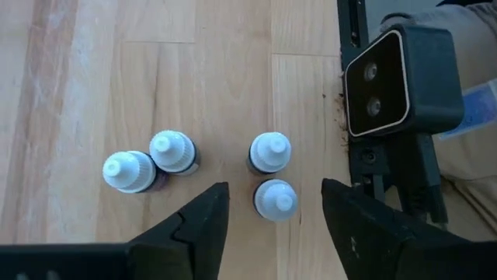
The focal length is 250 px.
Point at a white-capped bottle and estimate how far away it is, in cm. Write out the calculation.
Pixel: (175, 154)
Edges: (171, 172), (179, 131)
Apparent span = sqrt((179 - 171)^2 + (172 - 131)^2) = 42 px
Real span ≈ 1.8 cm
Distance = focal length * real span / apparent span = 250 * 1.8 / 42 = 10.7 cm
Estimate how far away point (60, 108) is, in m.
0.137
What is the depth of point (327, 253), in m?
0.137
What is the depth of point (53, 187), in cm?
13.0
